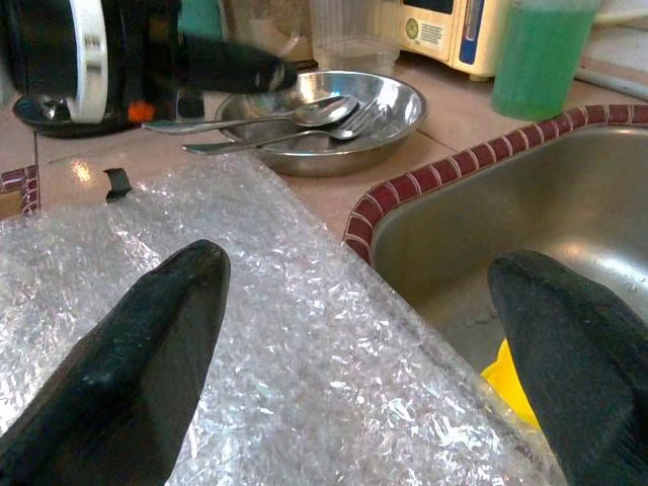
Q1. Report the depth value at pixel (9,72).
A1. 16cm.

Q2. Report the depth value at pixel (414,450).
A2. 13cm.

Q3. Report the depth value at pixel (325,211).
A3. 26cm.

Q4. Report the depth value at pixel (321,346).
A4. 16cm.

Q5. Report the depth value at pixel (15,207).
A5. 29cm.

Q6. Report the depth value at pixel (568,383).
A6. 7cm.

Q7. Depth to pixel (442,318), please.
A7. 36cm.

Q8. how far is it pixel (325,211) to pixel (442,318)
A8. 18cm.

